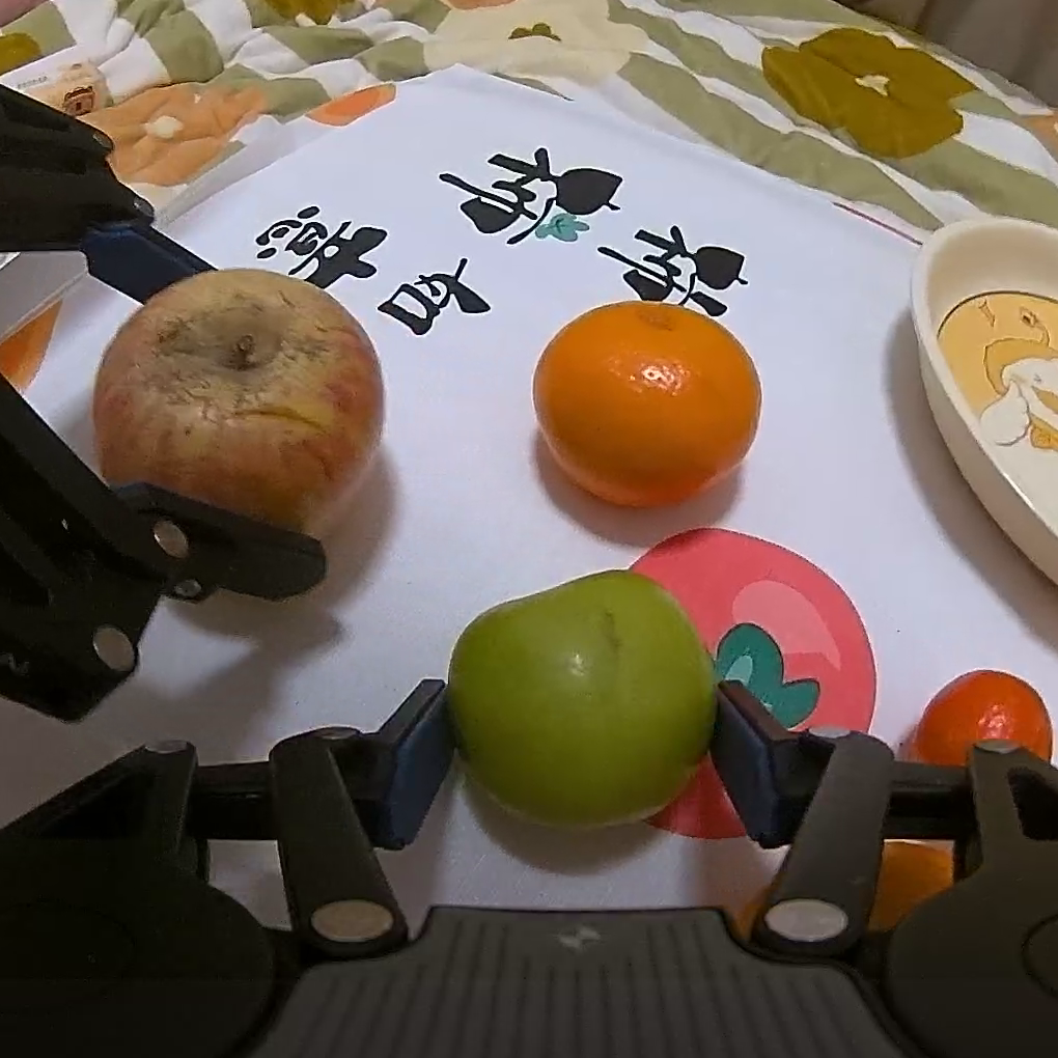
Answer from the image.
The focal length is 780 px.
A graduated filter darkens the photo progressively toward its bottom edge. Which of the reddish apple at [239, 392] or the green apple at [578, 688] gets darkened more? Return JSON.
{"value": "the green apple"}
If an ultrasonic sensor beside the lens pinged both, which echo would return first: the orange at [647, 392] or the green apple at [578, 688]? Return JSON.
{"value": "the green apple"}
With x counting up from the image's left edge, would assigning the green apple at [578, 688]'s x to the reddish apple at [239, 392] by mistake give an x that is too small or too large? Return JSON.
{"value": "too large"}
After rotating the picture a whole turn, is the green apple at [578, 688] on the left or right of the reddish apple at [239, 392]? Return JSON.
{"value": "right"}
